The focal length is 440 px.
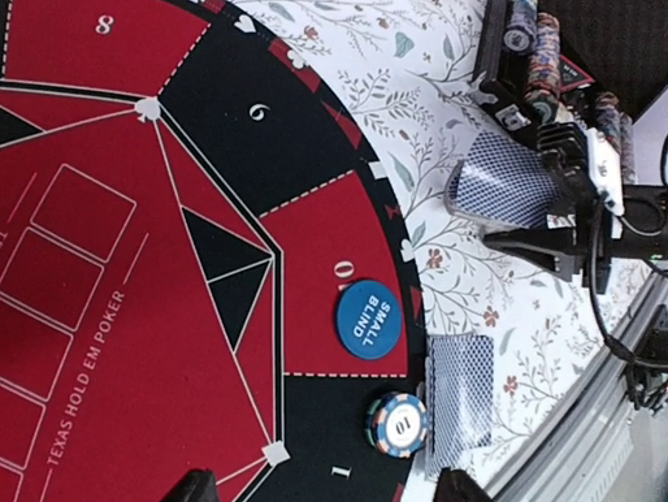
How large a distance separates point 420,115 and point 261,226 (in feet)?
0.554

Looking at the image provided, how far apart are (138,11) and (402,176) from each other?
21.0 cm

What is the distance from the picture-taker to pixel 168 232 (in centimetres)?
21.7

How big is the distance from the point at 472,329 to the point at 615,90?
1.479ft

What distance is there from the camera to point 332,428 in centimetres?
24.4

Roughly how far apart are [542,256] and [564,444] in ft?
0.664

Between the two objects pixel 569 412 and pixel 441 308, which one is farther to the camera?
pixel 569 412

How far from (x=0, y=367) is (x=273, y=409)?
0.144 m

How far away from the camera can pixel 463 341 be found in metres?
0.310

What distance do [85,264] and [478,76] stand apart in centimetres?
35.1

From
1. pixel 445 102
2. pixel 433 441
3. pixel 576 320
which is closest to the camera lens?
pixel 433 441

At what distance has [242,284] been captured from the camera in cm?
23.3

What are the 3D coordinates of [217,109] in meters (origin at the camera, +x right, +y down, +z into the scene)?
(-0.067, -0.083, 0.244)

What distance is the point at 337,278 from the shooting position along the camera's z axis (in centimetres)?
26.5

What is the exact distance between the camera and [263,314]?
236mm

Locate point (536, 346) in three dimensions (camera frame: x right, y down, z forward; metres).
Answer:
(0.181, 0.084, 0.363)

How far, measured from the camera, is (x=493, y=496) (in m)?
0.309

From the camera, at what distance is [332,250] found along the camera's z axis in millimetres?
266

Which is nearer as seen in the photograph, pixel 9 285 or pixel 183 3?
pixel 9 285

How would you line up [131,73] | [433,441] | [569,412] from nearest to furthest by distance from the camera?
[131,73], [433,441], [569,412]

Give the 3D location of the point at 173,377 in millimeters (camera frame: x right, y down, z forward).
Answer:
(-80, 63, 205)

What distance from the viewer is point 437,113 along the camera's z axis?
0.346 m
